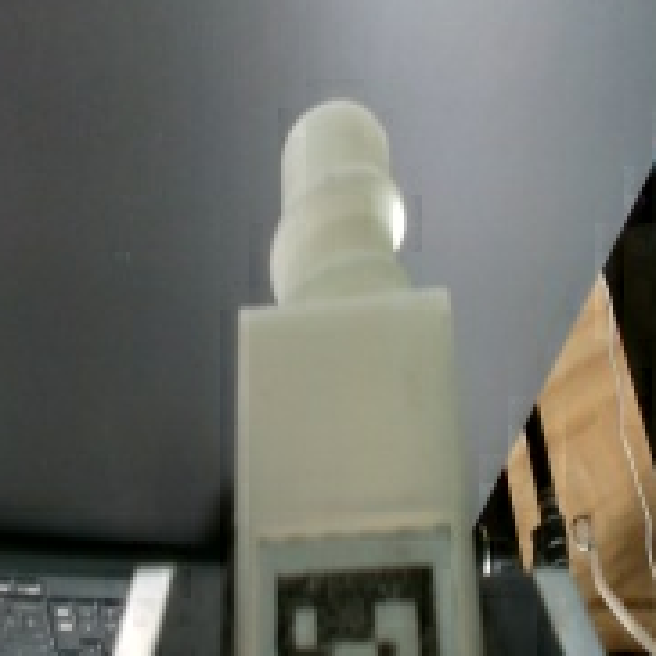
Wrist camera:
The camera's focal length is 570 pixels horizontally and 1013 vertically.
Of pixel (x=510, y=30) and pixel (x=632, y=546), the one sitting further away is pixel (x=632, y=546).
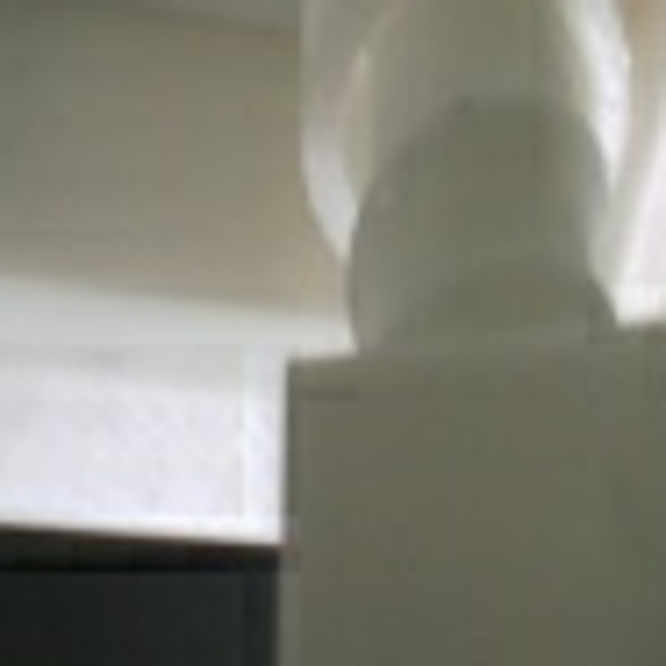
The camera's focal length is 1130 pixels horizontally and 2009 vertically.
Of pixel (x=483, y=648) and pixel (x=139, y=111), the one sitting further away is pixel (x=139, y=111).
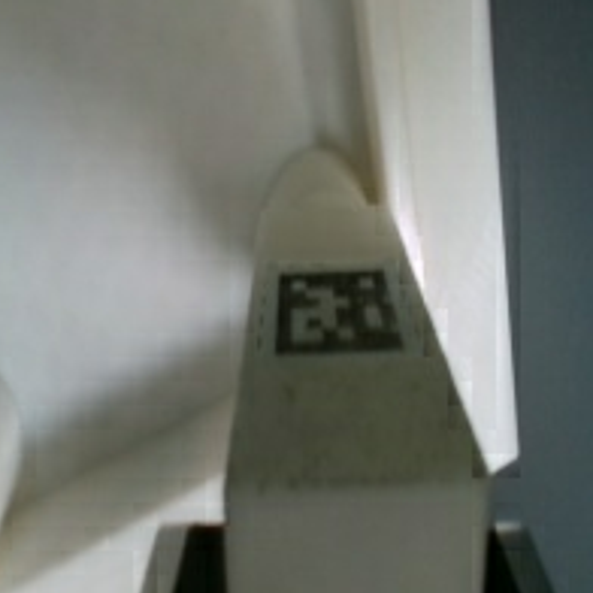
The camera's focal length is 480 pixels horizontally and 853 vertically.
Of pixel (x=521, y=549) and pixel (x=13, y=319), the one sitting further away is pixel (x=13, y=319).
